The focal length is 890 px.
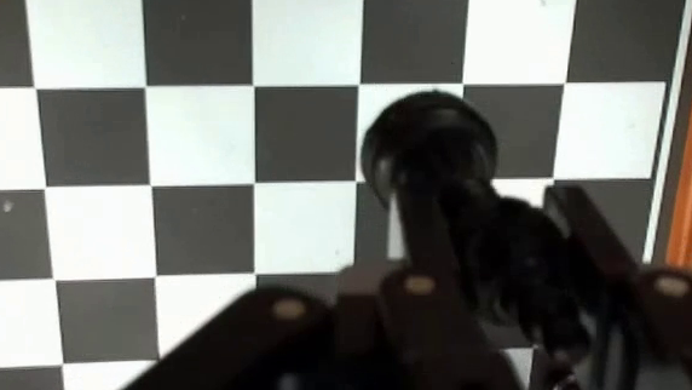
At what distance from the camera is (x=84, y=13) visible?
0.311 m

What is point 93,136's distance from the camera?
0.329 meters

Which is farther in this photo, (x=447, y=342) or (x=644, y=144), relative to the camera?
(x=644, y=144)

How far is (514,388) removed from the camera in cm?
9.8

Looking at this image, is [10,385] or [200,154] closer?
[200,154]

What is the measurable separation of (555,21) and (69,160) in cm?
18.9

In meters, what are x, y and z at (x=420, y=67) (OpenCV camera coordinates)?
(0.028, -0.048, 0.330)

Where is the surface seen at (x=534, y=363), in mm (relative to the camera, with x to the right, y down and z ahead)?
(81, 73, 389)

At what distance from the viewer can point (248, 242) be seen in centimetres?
35.3

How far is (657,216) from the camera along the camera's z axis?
0.365 m

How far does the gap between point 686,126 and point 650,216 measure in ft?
0.129

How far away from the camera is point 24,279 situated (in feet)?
1.147

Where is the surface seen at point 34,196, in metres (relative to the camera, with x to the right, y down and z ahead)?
(-0.118, 0.001, 0.336)

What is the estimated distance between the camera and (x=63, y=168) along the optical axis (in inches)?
13.12

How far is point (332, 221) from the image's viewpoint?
35.2 centimetres

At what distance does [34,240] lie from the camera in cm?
34.4

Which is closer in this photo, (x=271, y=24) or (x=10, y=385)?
(x=271, y=24)

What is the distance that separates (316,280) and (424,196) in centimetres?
20.5

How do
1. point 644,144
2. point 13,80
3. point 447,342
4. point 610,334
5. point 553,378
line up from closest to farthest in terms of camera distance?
point 447,342 < point 610,334 < point 13,80 < point 644,144 < point 553,378

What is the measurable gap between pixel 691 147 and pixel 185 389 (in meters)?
0.301

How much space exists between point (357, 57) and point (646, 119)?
0.384 feet

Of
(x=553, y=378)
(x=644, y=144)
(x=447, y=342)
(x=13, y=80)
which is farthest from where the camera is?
(x=553, y=378)

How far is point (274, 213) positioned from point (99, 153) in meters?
0.070
